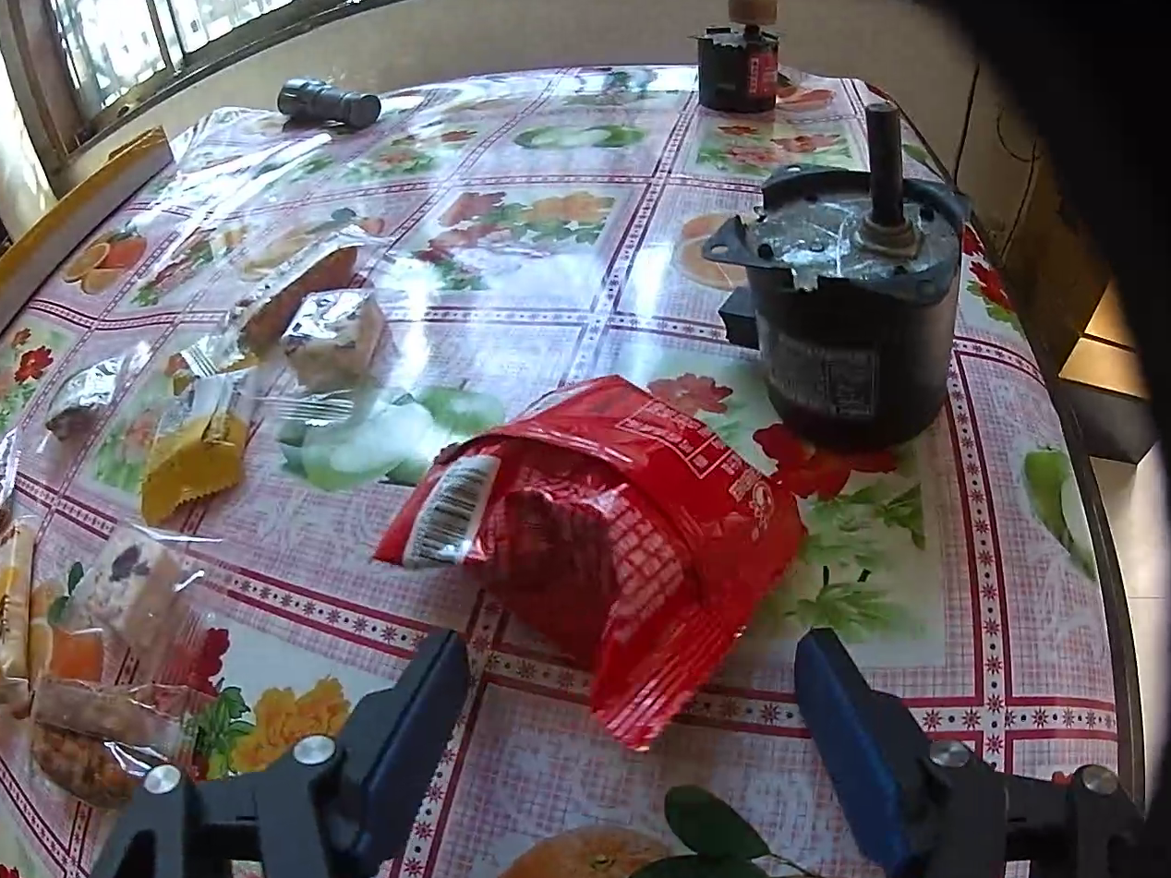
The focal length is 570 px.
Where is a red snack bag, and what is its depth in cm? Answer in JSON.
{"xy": [606, 516], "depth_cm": 10.5}
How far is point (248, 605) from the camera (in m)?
0.14
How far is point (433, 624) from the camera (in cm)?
13.3
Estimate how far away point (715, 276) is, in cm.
20.6
